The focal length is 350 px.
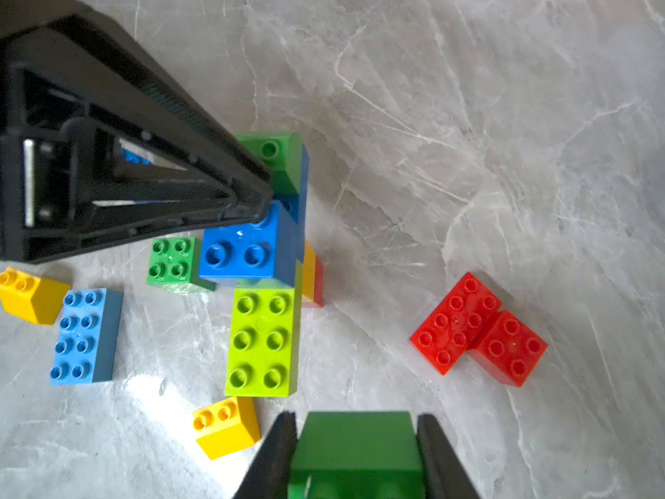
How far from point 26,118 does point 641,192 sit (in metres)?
0.368

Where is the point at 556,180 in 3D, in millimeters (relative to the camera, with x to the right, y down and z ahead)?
(185, -53, 275)

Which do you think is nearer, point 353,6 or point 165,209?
point 165,209

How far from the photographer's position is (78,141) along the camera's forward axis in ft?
0.362

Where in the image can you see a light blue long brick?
[85, 337]

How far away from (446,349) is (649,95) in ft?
0.910

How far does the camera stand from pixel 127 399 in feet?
0.914

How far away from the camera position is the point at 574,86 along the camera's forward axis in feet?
0.962

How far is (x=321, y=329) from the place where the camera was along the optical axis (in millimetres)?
272

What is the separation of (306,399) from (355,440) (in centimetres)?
17.8

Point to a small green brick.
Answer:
[175, 260]

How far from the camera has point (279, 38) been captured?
34.7cm

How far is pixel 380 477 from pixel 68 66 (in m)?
0.123

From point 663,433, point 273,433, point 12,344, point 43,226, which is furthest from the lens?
point 12,344

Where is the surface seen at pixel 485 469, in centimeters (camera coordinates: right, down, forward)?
(10.4, 13.7, 23.5)

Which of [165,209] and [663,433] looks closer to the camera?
[165,209]

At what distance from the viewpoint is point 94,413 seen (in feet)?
0.916

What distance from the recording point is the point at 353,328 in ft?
0.883

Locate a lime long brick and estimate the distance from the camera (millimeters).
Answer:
[261, 340], 174 millimeters

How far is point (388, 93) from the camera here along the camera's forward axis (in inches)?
12.42

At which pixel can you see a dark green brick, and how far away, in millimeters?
(356,469), 82 millimeters
